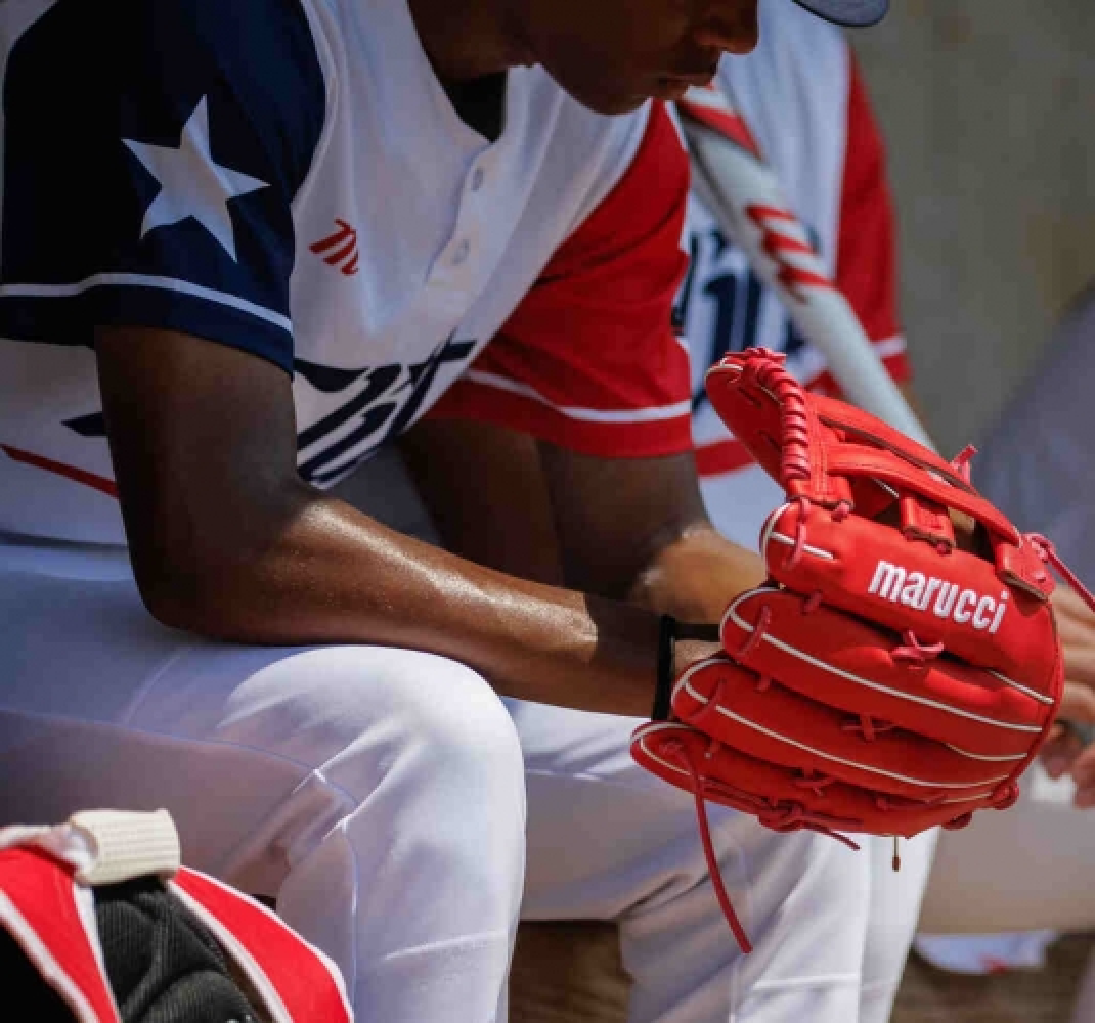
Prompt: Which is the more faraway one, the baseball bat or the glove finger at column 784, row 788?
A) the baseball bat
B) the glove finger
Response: A) the baseball bat

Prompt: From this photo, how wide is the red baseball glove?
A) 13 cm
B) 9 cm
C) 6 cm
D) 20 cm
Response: D) 20 cm

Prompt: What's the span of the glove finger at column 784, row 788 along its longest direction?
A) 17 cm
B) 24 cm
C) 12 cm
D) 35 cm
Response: A) 17 cm

